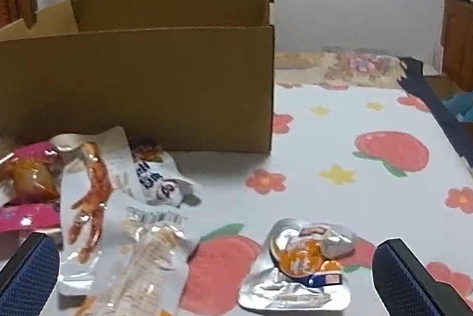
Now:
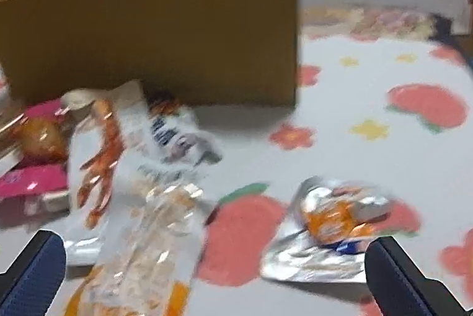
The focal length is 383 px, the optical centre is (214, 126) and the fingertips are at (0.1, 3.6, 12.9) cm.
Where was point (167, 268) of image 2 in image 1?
[155, 298]
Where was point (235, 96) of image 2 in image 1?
[213, 143]
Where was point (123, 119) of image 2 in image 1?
[108, 162]
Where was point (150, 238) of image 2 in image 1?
[139, 271]
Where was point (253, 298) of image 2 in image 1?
out of view
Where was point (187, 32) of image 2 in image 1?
[170, 84]
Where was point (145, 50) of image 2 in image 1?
[129, 97]
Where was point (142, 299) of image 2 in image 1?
out of view
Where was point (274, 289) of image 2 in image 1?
out of view
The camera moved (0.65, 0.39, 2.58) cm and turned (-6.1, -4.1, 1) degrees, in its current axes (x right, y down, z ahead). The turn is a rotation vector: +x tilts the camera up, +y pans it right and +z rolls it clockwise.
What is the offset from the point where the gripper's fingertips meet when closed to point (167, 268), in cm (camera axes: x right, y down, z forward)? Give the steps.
Same point in image 1: (155, 298)
Lens distortion: too large to triangulate
Depth by eye ≈ 19.0 cm
Right of the camera ≈ -2.5 cm
Down from the camera ≈ 7.4 cm
Offset = (right, down, depth) - fingertips = (-2.5, 7.4, 19.0) - (0.1, 3.6, 12.9) = (-2.6, 3.8, 6.1) cm
Between the fingers? no
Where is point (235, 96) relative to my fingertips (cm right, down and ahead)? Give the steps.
Same point in image 1: (213, 143)
Lens distortion: small
With the camera's turn undone = (213, 143) rotated by (6.1, 4.1, -1) degrees = (240, 102)
Parallax in y = 102 - 96 = 6 px, too small to triangulate
Depth by eye ≈ 33.2 cm
Right of the camera = (x - centre x) × depth / focal length = (235 - 214) × 33.2 / 383 = 1.8 cm
Down from the camera = (y - centre y) × depth / focal length = (96 - 126) × 33.2 / 383 = -2.6 cm
Offset = (right, down, depth) - fingertips = (1.8, -2.6, 33.2) - (0.1, 3.6, 12.9) = (1.7, -6.2, 20.3) cm
Between the fingers? no
